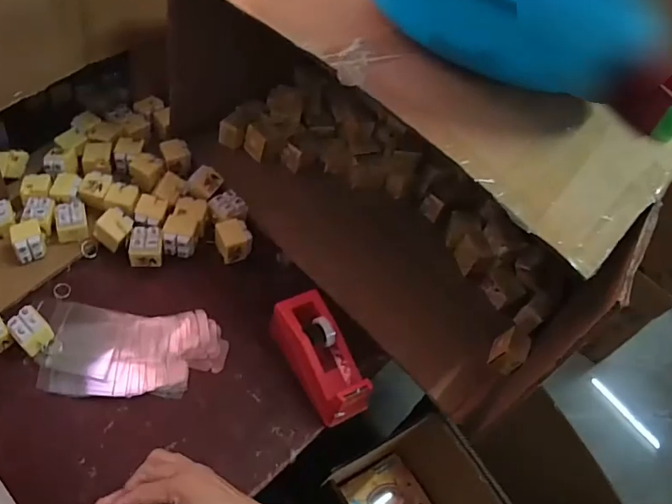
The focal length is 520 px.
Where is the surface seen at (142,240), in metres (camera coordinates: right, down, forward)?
(-0.254, -0.019, 0.654)

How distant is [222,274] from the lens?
0.695m

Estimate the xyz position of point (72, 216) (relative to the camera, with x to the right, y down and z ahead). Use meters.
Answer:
(-0.356, -0.057, 0.643)

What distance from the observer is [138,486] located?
15.21 inches

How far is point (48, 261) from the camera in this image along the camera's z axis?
641 mm

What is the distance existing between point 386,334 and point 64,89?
705 millimetres

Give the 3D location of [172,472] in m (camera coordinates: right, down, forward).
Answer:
(-0.137, 0.184, 0.392)

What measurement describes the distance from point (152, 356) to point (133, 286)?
0.112 meters

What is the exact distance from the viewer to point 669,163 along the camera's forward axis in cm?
52.3

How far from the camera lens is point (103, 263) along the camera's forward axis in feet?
2.191

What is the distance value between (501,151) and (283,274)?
358 mm

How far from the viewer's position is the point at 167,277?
0.673 metres

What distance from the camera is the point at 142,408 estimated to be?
1.819 ft

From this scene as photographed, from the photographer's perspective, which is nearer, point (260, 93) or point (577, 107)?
point (577, 107)

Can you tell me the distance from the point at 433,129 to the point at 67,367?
0.492 metres

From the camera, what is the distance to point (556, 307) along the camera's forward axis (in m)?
0.695

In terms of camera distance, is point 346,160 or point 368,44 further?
point 346,160

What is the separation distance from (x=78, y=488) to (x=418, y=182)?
0.645 meters

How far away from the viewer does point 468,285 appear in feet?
2.467

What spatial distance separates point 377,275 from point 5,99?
1.871ft
